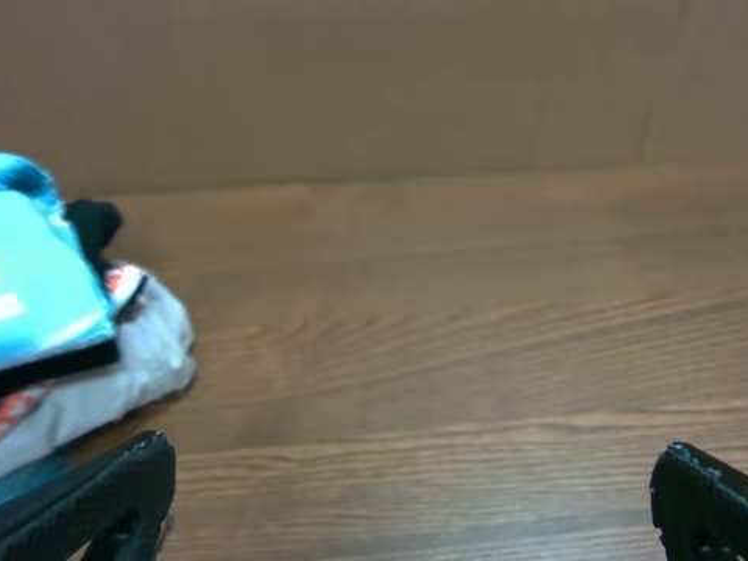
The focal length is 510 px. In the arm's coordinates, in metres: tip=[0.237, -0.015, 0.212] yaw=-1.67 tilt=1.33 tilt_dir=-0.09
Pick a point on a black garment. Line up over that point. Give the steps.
Black garment: at (92, 215)
Going straight down, the gripper lands: below the picture
Error right in the picture ≈ -0.249 m
Error up in the picture ≈ 0.274 m
Picture right, in the arm's axes = (cos(yaw), sin(yaw)) = (cos(-1.67), sin(-1.67)) = (-0.099, -0.995)
Picture up, in the arm's axes = (-sin(yaw), cos(yaw)) = (0.995, -0.099)
Move = error right × picture right + error up × picture up = -0.249 × (-0.099, -0.995) + 0.274 × (0.995, -0.099) = (0.297, 0.221) m
Goal = tip + move = (0.237, -0.015) + (0.297, 0.221) = (0.534, 0.206) m
Distance to move = √(0.297² + 0.221²) = 0.370 m
Lined up before the move (within 0.02 m)? 0.370 ≥ 0.02, so no
